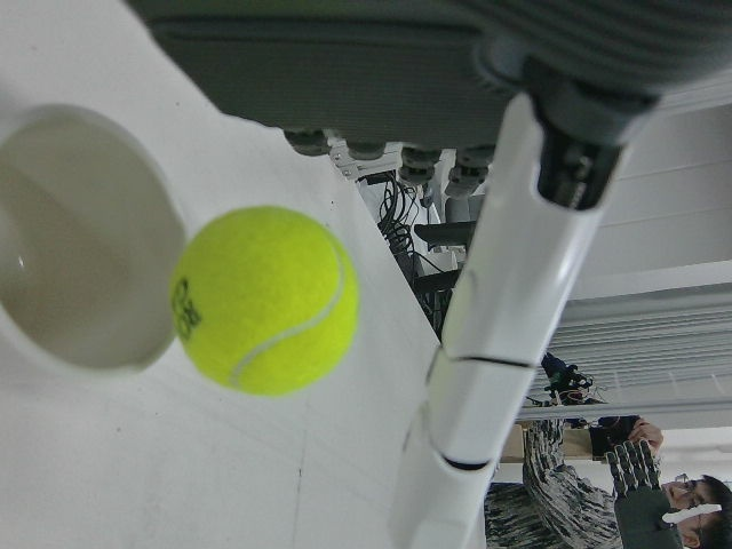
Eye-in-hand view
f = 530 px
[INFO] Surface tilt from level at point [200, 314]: 78°
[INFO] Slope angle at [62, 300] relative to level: 89°
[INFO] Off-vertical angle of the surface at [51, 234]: 5°
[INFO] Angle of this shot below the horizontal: 18°
